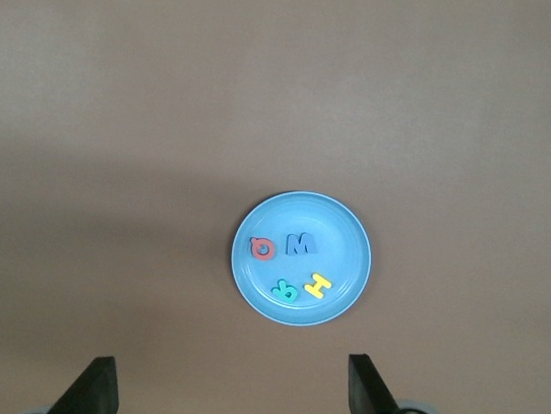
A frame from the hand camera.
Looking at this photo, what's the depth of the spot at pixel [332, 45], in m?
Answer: 0.537 m
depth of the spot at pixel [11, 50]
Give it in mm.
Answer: 549 mm
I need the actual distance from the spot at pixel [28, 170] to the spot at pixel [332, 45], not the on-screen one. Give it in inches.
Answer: 18.8 in
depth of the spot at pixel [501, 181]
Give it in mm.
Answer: 557 mm
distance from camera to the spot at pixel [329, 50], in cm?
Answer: 53.9 cm
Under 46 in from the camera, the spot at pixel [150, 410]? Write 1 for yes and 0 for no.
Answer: 1
